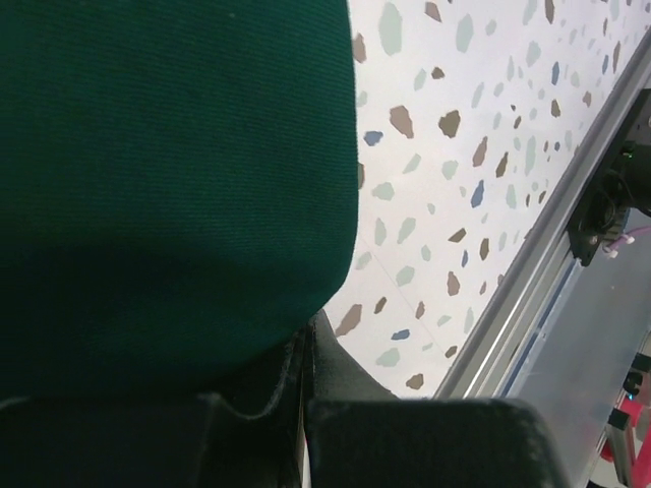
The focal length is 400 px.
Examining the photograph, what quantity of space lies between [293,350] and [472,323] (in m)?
0.220

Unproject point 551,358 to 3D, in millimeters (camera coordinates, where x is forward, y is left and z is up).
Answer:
(413, -231, -117)

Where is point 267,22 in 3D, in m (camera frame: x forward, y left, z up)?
(0.085, 0.014, 0.049)

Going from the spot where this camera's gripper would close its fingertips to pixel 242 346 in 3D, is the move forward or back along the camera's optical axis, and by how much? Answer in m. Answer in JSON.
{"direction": "back", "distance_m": 0.046}

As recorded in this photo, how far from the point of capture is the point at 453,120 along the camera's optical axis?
0.220 m

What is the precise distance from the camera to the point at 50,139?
0.075 m

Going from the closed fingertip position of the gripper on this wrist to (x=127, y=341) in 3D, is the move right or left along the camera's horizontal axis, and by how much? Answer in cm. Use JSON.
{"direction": "left", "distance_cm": 3.9}

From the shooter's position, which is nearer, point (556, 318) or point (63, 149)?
point (63, 149)

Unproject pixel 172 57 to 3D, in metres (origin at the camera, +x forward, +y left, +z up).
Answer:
(0.080, 0.033, 0.039)

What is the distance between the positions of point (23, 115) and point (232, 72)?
0.131 feet

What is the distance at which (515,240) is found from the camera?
0.999 feet

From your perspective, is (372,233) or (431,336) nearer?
(372,233)

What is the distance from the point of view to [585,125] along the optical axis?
0.346 meters

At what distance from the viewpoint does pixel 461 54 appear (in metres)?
0.212

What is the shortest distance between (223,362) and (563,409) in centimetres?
51.7

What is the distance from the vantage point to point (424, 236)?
0.227 m

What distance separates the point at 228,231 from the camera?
9.2 centimetres

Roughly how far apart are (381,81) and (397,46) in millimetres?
19

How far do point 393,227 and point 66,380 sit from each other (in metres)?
0.155

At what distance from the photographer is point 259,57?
87 mm

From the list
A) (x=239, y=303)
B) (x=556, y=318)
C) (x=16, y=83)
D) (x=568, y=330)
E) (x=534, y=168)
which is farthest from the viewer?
(x=568, y=330)

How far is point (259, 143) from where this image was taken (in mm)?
92

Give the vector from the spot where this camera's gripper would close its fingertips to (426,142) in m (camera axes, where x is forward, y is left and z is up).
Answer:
(0.062, -0.058, 0.080)

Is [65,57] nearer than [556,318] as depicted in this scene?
Yes

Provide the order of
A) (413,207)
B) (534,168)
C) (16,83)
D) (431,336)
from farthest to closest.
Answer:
(534,168) → (431,336) → (413,207) → (16,83)

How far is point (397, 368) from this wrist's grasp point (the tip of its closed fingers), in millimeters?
113

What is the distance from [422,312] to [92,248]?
196 mm
